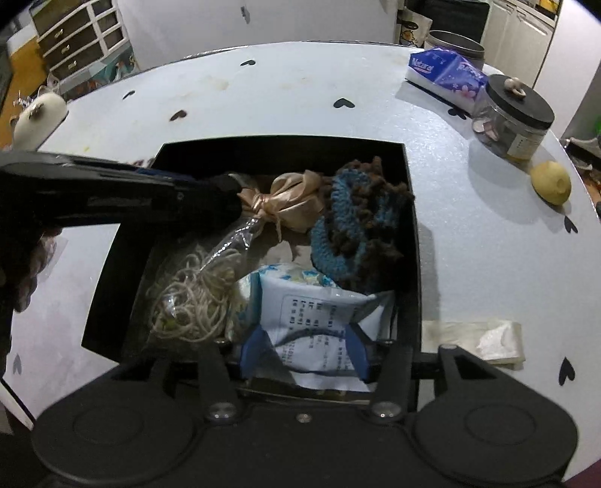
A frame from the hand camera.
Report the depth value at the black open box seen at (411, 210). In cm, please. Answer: 15.4 cm.
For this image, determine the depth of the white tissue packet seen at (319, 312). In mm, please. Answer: 148 mm.
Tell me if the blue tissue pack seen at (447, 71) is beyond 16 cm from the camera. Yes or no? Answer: Yes.
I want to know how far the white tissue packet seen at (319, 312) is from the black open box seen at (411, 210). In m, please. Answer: 0.079 m.
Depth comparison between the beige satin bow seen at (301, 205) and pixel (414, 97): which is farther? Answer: Pixel (414, 97).
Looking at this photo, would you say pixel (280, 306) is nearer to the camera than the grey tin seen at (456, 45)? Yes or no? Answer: Yes.
